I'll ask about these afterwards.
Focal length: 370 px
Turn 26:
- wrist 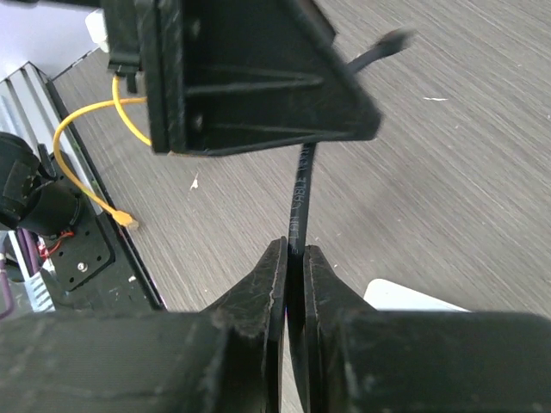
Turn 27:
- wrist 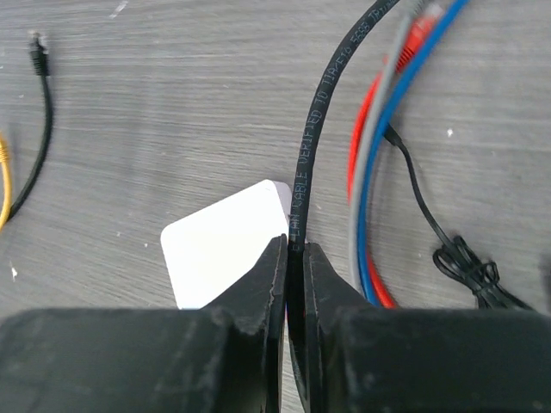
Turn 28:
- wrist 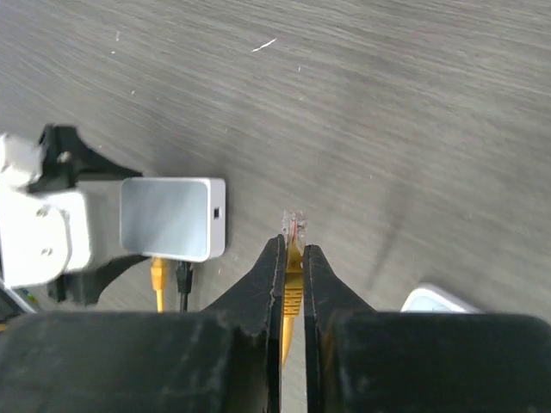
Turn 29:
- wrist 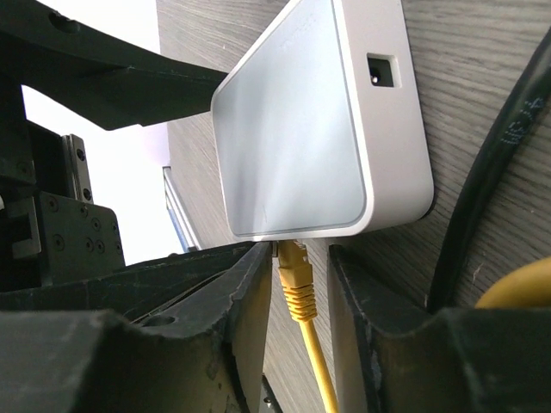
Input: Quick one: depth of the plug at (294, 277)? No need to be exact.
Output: Depth: 14 cm.
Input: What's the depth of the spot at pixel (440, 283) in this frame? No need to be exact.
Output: 10 cm from the camera.
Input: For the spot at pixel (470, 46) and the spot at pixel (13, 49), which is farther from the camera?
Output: The spot at pixel (13, 49) is further away.
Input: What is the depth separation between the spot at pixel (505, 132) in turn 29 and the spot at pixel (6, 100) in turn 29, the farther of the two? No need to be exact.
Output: Looks like 6 cm.
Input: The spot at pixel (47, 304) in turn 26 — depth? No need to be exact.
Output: About 46 cm.
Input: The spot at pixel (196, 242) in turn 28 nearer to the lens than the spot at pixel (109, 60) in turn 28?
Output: Yes.
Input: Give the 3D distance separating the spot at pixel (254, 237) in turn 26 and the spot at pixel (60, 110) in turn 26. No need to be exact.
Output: Somewhere around 40 cm.
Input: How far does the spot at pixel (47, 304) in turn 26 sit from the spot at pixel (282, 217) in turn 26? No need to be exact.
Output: Best guess: 30 cm.
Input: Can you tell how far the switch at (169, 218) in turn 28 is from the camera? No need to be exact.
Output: It's 33 cm away.
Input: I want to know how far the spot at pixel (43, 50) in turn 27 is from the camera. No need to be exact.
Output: Close to 38 cm.
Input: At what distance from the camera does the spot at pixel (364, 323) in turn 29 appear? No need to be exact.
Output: Somewhere near 7 cm.
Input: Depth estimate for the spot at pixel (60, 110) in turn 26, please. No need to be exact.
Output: Estimated at 59 cm.
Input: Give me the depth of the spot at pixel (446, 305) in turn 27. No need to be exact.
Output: The depth is 21 cm.
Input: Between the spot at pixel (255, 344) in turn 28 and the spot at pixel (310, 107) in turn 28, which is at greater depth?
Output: The farther one is the spot at pixel (310, 107) in turn 28.
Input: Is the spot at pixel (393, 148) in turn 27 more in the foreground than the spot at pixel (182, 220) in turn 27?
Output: Yes.
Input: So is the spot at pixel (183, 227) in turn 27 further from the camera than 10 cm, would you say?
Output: Yes.
